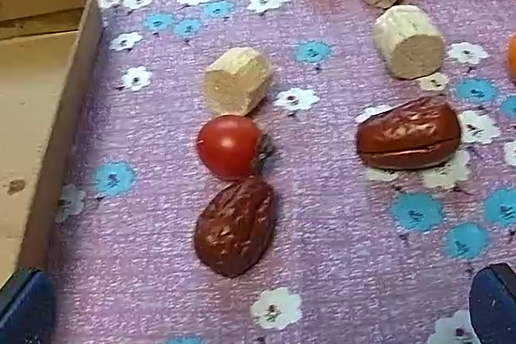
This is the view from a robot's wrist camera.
Is the tomato at [229, 147] under 1.8 inches wide?
yes
with the wrinkled red date as reference, is the tomato at [229, 147] up or down in the image
up
